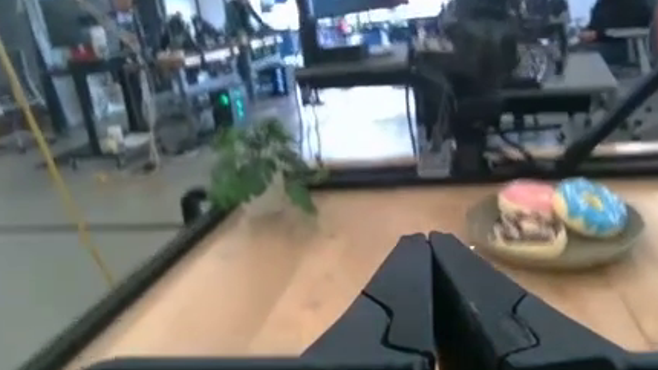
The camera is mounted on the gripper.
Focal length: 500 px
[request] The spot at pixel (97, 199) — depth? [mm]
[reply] About 3672 millimeters.
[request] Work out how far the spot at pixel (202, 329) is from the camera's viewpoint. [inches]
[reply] About 20.2 inches.
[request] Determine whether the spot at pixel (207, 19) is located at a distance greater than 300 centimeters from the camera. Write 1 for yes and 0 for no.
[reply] 1
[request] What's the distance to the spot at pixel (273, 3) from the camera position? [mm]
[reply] About 5091 millimeters.
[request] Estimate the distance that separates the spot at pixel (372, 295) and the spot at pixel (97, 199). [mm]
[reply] About 3952 millimeters.
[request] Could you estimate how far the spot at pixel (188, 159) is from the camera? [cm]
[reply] About 438.1 centimeters.
